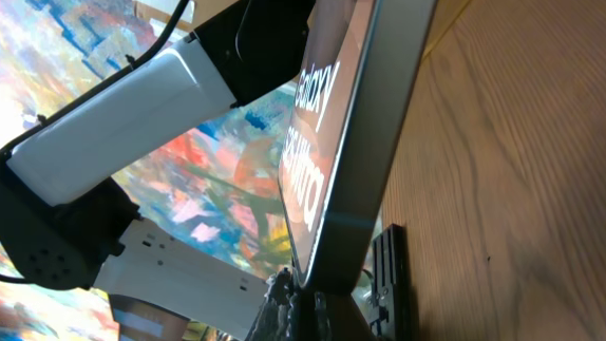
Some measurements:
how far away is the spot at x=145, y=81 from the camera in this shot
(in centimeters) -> 22.6
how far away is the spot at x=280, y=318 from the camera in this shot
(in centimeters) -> 6.6
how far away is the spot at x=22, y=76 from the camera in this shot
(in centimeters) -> 93.2
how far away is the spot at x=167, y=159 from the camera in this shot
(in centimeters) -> 108.1
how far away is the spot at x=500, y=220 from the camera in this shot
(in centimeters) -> 36.8
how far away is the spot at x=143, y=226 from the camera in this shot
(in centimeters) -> 33.1
